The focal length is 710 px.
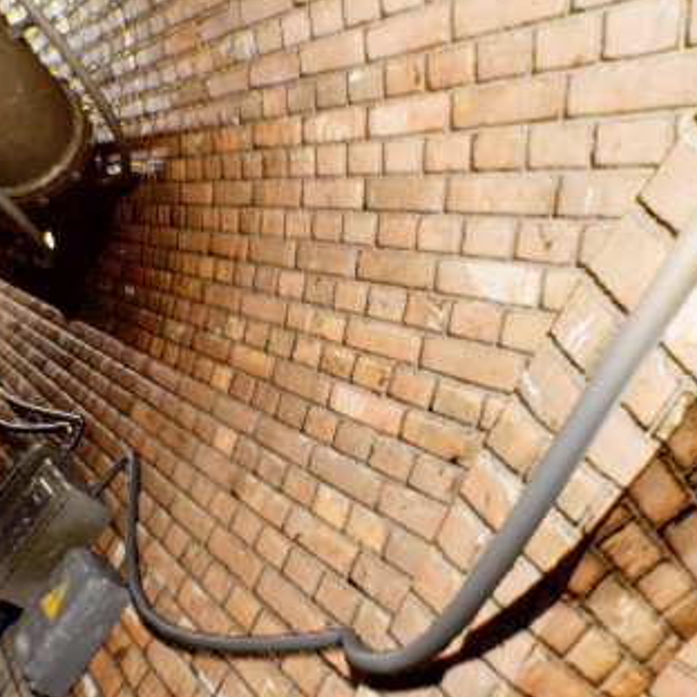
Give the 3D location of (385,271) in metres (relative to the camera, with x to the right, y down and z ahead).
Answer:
(0.09, -0.20, 1.89)

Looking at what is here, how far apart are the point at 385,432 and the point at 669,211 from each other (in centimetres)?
86

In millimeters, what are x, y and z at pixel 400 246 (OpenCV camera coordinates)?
(126, -254, 1840)

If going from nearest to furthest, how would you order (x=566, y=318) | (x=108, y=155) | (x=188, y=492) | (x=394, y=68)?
(x=566, y=318), (x=394, y=68), (x=188, y=492), (x=108, y=155)

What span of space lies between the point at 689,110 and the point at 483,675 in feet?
3.32

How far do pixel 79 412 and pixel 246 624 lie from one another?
1.86 metres

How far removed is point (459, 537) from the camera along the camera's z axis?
143 centimetres

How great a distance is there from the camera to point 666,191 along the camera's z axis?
3.91ft

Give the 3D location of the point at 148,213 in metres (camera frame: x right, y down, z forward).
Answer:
(-0.92, -0.61, 3.22)

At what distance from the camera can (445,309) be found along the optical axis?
170 cm

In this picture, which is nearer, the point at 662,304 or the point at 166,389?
the point at 662,304

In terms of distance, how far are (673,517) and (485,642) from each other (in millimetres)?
379

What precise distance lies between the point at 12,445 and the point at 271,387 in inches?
89.4

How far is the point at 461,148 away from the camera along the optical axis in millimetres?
1661

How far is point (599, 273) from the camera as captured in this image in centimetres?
129

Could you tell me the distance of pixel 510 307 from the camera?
156 centimetres

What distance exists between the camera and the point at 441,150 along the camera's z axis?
5.62ft

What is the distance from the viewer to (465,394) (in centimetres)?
163

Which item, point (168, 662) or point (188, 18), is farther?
point (188, 18)

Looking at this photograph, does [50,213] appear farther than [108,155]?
No

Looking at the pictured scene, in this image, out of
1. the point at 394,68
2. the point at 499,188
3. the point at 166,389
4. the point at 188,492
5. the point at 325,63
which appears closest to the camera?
the point at 499,188

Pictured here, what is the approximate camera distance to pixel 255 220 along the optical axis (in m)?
2.43

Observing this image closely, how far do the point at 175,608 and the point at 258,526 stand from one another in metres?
0.40
